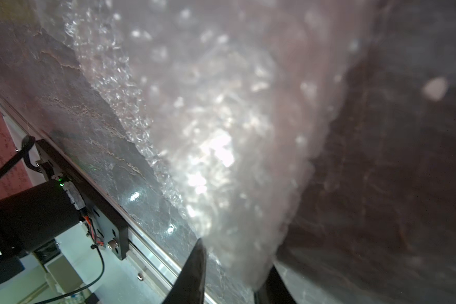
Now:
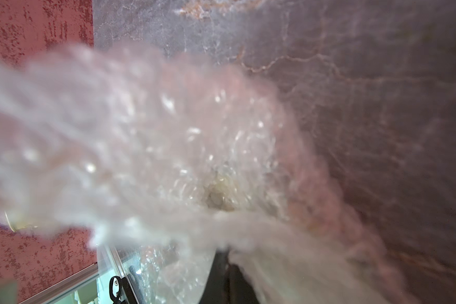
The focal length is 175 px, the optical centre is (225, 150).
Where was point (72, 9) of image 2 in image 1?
out of view
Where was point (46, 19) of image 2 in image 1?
out of view
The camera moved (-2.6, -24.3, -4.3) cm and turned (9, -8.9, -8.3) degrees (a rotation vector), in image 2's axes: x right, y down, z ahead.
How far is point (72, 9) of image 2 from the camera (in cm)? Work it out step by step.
In image 1: out of view, so can't triangulate
Depth by eye ≈ 28.2 cm
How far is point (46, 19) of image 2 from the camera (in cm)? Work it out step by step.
In image 1: out of view, so can't triangulate
Depth by eye ≈ 26.6 cm
